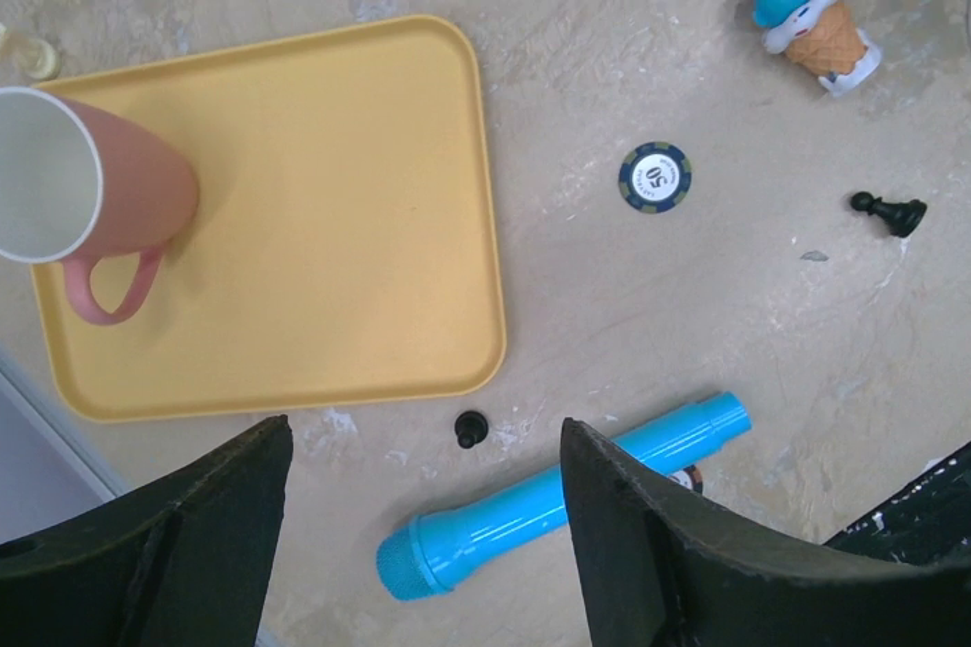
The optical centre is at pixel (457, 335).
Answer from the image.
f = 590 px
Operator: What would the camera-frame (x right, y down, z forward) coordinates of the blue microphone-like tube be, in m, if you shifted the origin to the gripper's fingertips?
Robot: (-0.008, 0.104, 0.194)
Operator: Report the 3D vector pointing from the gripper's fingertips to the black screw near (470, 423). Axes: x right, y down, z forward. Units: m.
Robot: (0.016, 0.030, 0.218)
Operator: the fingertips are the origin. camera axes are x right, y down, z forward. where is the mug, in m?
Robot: (-0.194, -0.103, 0.160)
